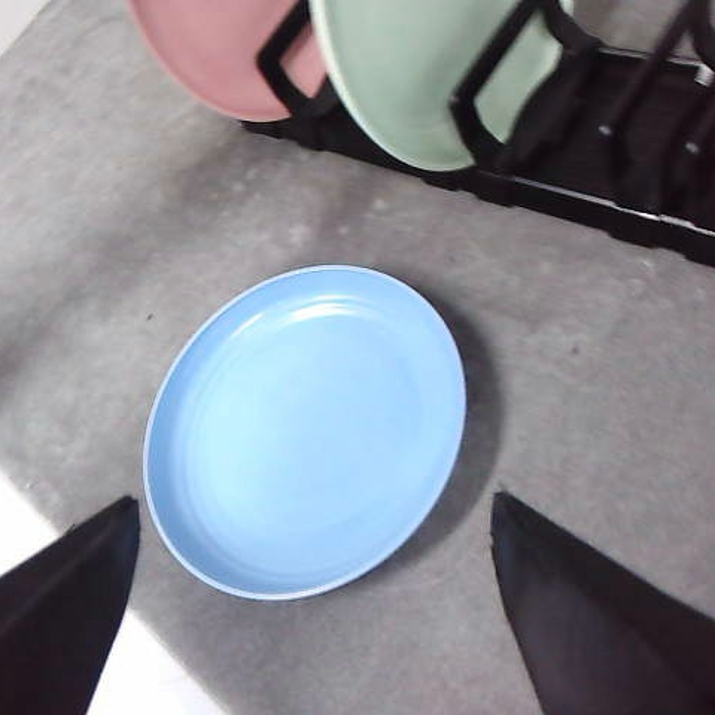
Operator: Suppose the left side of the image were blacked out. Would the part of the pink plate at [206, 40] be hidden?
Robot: yes
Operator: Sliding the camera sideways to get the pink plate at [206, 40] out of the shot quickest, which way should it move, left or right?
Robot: right
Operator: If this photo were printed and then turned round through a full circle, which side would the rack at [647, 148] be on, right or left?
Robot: right
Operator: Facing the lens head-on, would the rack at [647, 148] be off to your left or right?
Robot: left
